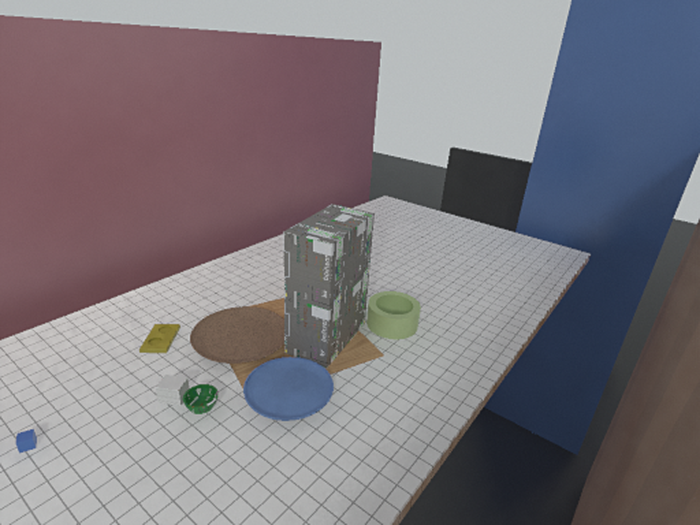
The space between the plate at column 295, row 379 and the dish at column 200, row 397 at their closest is 1.5 inches.
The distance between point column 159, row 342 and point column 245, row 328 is 6.1 inches.
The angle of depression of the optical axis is 26 deg.
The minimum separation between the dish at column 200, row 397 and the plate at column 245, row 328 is 2.4 inches.
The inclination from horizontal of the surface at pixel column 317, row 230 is 0 deg.
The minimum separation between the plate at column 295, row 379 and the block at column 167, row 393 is 3.4 inches.
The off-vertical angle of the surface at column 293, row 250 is 0 deg.
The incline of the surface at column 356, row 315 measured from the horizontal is 90 deg.
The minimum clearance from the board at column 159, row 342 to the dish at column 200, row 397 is 5.2 inches.
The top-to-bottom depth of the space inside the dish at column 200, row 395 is 0.6 inches.
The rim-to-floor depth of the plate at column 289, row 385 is 0.4 inches.
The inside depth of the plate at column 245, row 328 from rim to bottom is 0.5 inches.
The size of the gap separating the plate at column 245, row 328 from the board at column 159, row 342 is 1.3 inches.
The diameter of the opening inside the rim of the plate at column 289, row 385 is 5.5 inches.
